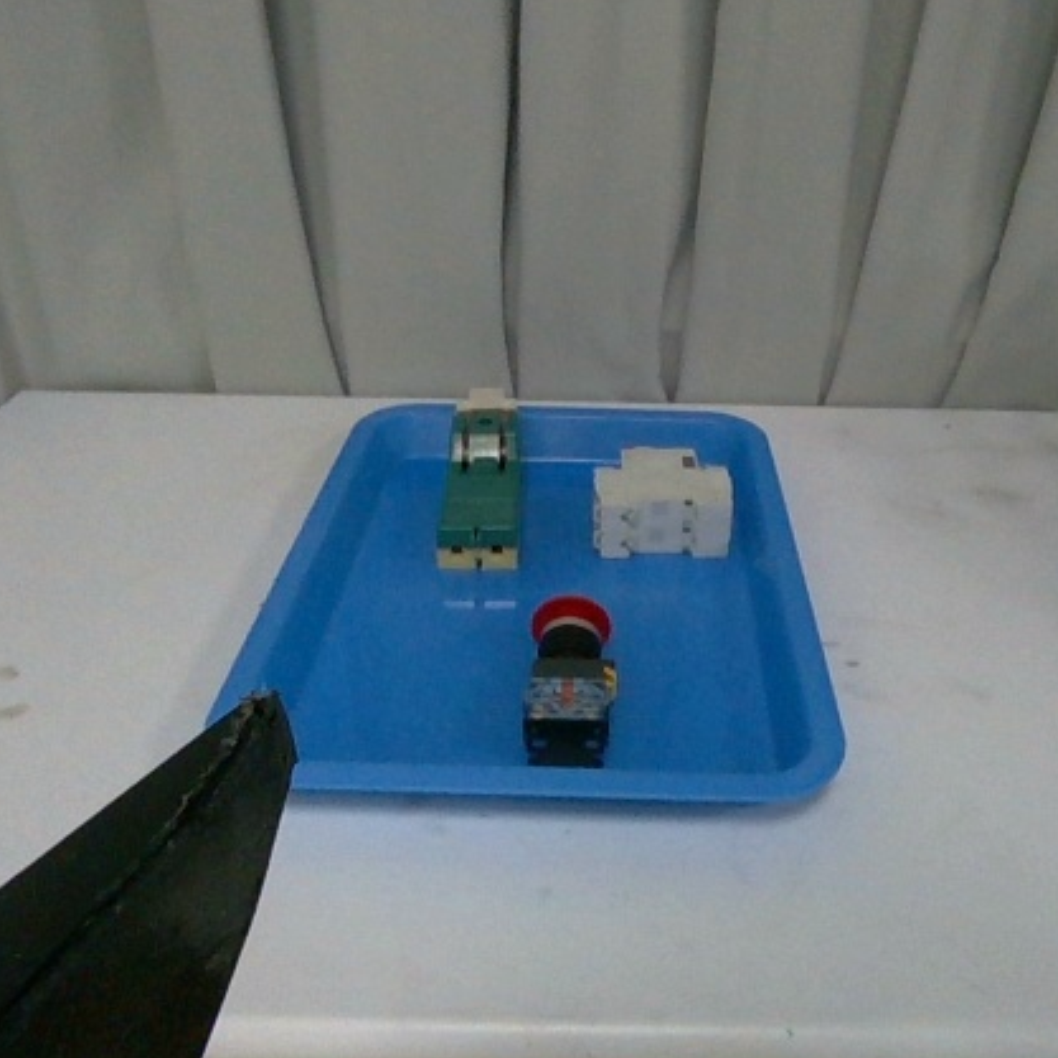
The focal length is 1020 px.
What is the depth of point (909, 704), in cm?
48.4
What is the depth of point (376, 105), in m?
0.608
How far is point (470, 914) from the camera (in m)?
0.379
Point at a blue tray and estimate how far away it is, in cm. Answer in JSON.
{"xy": [394, 655], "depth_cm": 50.3}
